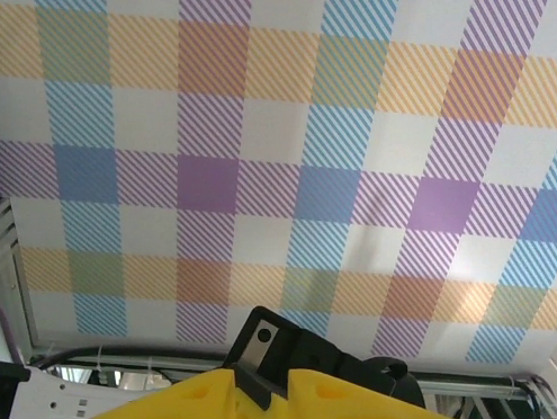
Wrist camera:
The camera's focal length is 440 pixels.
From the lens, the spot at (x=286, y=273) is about 28.3 in away.
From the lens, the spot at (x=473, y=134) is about 24.6 in away.
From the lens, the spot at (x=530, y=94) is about 23.8 in away.
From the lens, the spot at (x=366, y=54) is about 22.5 in away.
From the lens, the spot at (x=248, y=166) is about 24.9 in away.
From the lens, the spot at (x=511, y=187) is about 26.2 in away.
